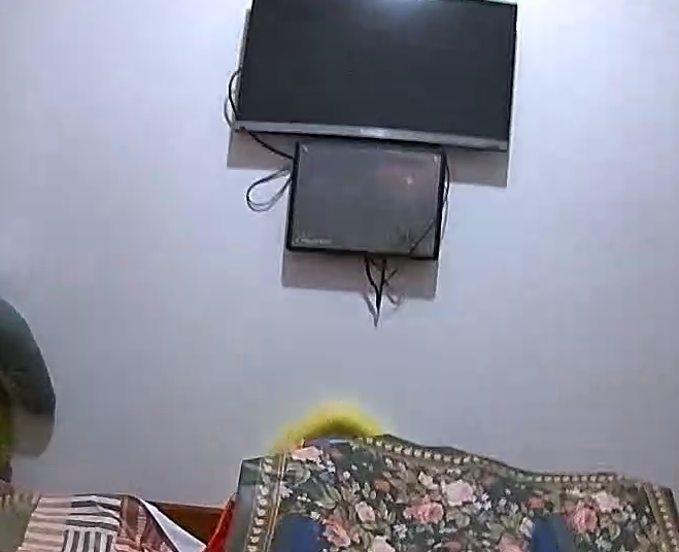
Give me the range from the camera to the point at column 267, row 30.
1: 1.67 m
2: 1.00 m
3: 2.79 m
1
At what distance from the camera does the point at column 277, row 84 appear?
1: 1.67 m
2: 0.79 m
1
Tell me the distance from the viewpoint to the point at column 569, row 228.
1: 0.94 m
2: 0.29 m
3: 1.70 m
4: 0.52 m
3
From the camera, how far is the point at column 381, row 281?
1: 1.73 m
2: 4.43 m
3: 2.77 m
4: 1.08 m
1
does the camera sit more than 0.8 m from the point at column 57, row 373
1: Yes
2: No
1
